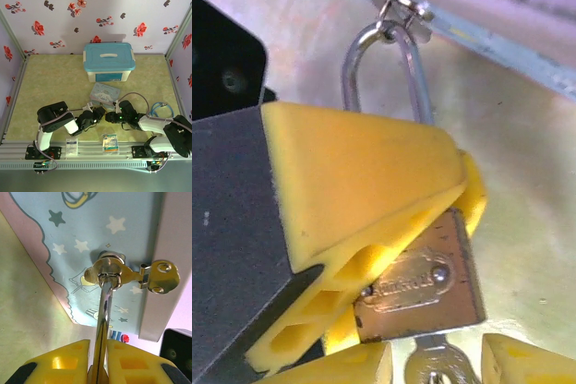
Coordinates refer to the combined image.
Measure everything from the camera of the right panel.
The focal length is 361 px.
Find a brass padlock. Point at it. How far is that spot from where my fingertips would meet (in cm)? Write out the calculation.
Where the fingertips would meet: pixel (436, 352), depth ~ 9.3 cm
Brass padlock: pixel (422, 276), depth ~ 7.6 cm
Forward = object depth - fingertip depth = 7.6 - 9.3 = -1.7 cm
Right of the fingertips ~ -0.3 cm
Down from the fingertips ~ -2.3 cm
Distance = sqrt(forward**2 + right**2 + down**2) = sqrt((-1.7)**2 + (-0.3)**2 + (-2.3)**2) = 2.9 cm
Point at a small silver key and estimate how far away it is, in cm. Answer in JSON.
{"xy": [437, 376], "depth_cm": 8.3}
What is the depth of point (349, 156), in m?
0.068
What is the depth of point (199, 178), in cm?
7.3
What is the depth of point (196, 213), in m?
0.072
